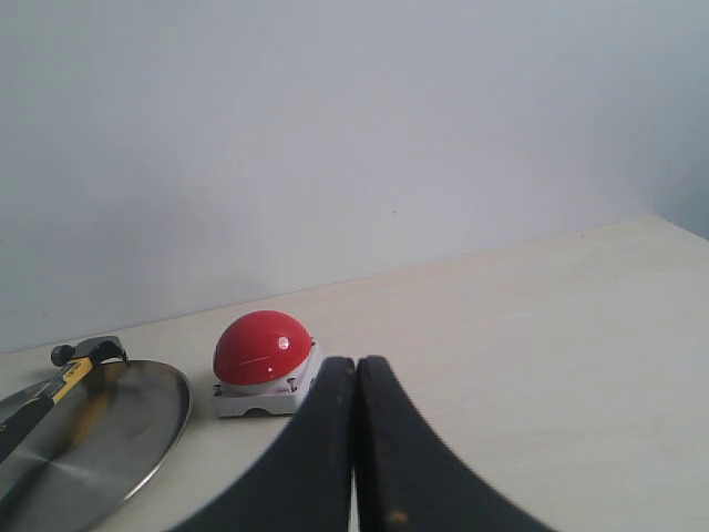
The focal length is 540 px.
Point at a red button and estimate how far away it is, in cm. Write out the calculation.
Pixel: (264, 344)
Edge pixels: (214, 362), (307, 331)
Span in the image = √((307 − 214)² + (362 − 331)²) = 98 px
Actual span ≈ 8.4 cm
Distance from the camera = focal length × actual span / span in the image = 540 × 8.4 / 98 = 46.3 cm
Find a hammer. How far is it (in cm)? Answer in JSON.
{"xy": [78, 360], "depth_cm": 58.8}
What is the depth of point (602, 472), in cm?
35.7
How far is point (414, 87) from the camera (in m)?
0.627
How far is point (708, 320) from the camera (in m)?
0.487
